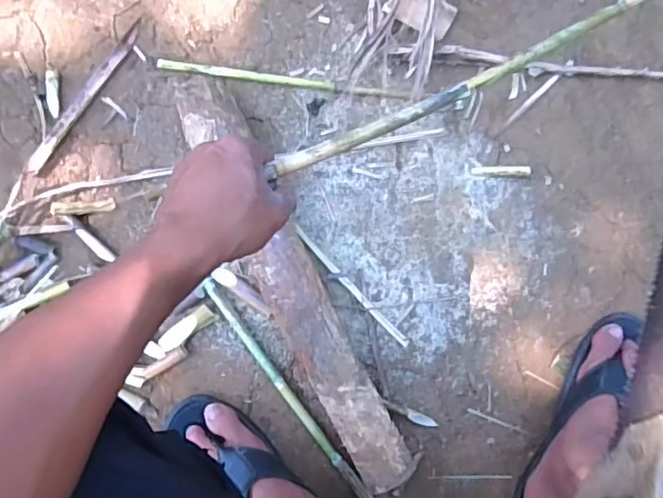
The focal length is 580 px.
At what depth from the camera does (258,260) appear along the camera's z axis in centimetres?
64.8

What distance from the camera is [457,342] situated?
0.686 m

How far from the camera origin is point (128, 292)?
30.1 cm

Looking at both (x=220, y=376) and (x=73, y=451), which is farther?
(x=220, y=376)

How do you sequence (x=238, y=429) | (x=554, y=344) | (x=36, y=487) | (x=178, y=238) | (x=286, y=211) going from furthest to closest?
1. (x=554, y=344)
2. (x=238, y=429)
3. (x=286, y=211)
4. (x=178, y=238)
5. (x=36, y=487)

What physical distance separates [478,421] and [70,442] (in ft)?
1.705

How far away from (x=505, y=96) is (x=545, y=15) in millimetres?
128

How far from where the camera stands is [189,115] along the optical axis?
665 mm

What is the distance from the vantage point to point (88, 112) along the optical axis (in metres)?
0.717

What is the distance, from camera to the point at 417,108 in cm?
46.5

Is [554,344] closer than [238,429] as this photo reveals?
No

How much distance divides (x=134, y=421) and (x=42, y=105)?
0.500 metres

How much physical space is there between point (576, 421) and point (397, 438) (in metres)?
0.193

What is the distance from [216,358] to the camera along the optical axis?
26.65 inches

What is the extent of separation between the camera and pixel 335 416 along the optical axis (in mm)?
623

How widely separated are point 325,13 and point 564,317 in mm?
480

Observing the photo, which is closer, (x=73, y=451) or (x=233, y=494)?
(x=73, y=451)

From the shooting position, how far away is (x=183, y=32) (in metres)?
0.737

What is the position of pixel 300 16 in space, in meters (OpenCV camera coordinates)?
(-0.037, -0.288, 0.749)

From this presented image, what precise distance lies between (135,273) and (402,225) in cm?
44.5

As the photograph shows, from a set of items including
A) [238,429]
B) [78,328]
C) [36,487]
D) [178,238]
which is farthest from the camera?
[238,429]

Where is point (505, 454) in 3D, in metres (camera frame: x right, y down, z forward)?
(0.208, 0.246, 0.671)

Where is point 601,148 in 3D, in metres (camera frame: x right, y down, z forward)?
(0.339, -0.125, 0.727)
